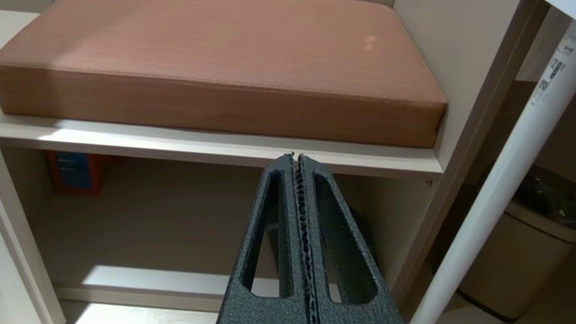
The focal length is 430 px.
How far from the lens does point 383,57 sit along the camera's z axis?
75.2 cm

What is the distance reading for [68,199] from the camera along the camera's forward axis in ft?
3.287

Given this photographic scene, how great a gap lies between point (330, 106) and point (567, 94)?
0.293m

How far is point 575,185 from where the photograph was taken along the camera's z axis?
89.6 centimetres

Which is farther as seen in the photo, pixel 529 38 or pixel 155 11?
pixel 155 11

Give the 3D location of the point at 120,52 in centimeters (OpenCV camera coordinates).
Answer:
(-26.2, -17.0, 65.9)

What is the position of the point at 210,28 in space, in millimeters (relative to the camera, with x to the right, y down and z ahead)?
(-140, -237, 770)

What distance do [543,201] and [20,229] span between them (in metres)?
0.937

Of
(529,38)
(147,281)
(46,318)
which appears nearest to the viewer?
(529,38)

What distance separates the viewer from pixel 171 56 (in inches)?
26.25

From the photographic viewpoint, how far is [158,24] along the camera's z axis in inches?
29.72

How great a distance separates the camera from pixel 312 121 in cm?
67.6

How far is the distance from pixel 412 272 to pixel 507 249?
233mm

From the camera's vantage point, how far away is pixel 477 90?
23.34 inches

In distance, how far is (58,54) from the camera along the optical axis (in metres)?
0.633

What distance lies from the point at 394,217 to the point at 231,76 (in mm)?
430

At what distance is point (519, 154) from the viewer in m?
0.554

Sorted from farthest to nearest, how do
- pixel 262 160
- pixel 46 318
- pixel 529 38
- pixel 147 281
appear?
pixel 147 281 → pixel 46 318 → pixel 262 160 → pixel 529 38

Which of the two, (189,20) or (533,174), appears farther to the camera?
(533,174)

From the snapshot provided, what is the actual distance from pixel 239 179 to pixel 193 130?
470 millimetres

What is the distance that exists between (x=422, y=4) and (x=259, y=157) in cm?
44.3

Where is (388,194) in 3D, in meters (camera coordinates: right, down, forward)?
(0.204, 0.070, 0.901)

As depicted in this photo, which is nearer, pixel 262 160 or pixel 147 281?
pixel 262 160
